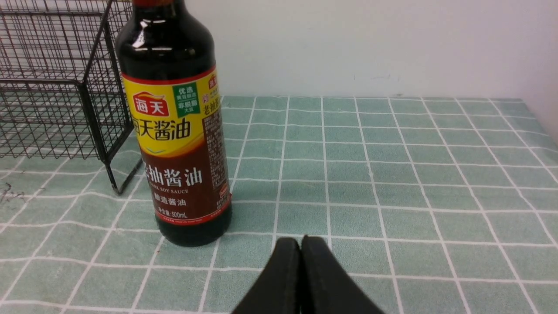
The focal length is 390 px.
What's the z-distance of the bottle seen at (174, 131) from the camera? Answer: 253 millimetres
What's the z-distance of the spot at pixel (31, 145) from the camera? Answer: 451 millimetres
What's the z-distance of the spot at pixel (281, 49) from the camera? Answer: 539 millimetres
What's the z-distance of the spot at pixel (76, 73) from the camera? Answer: 564 millimetres
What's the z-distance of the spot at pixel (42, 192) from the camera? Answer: 380 millimetres
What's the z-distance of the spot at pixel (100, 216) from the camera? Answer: 355 millimetres
